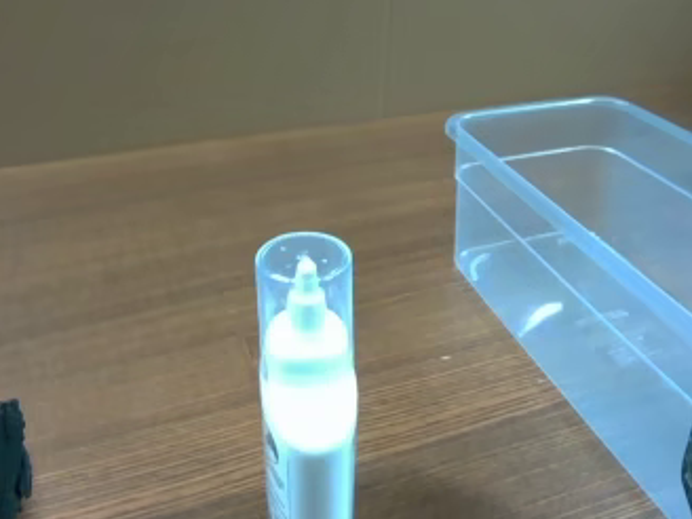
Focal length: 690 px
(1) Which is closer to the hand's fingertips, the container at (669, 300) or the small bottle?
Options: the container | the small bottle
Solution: the small bottle
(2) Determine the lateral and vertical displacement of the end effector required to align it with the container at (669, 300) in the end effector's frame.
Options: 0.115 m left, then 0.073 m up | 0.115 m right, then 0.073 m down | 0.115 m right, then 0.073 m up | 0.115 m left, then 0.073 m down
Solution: 0.115 m right, then 0.073 m down
